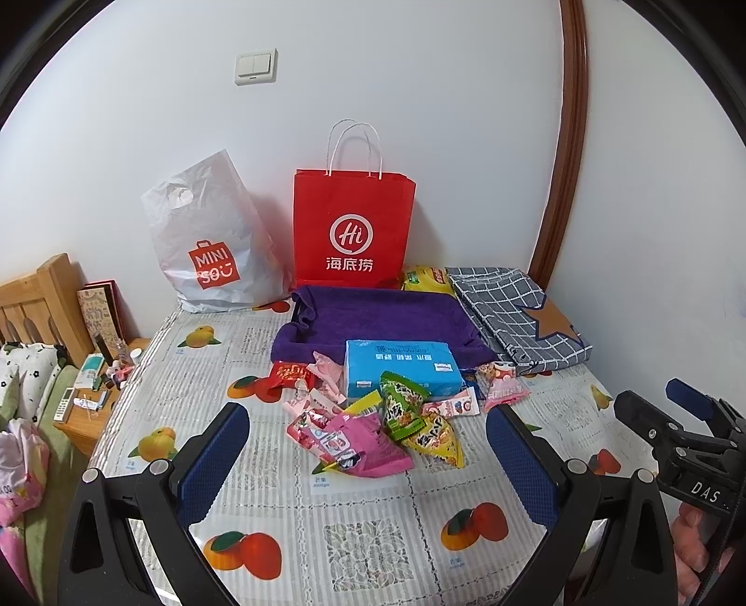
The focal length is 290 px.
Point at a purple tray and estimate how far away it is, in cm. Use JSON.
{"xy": [373, 317], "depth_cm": 57.7}
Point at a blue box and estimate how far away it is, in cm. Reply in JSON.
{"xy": [401, 368], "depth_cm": 37.1}
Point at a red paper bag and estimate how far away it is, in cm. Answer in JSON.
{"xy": [352, 229], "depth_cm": 54.0}
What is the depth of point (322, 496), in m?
0.264
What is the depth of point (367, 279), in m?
0.605
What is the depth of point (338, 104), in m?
0.472
